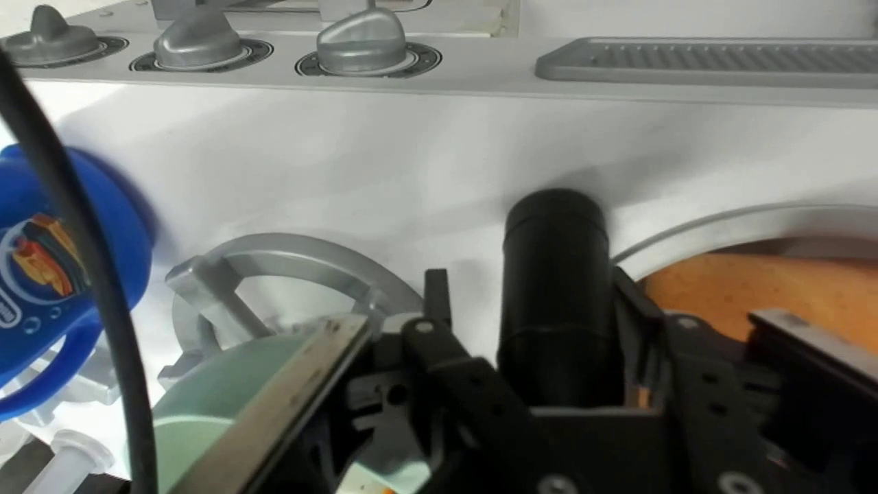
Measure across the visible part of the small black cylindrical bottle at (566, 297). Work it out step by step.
Real span ≈ 3.2 cm
Opposite edges: (501, 302), (612, 294)
Span in the image = √((612 − 501)² + (302 − 294)²) = 111 px
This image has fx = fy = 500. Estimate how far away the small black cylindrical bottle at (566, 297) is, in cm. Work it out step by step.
Distance from the camera = focal length × real span / span in the image = 500 × 3.2 / 111 = 14.4 cm
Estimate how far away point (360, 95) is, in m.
0.162
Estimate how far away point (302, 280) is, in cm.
20.3
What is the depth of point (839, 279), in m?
0.162
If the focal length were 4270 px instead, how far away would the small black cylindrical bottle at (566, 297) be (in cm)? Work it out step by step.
Distance from the camera = focal length × real span / span in the image = 4270 × 3.2 / 111 = 123.1 cm
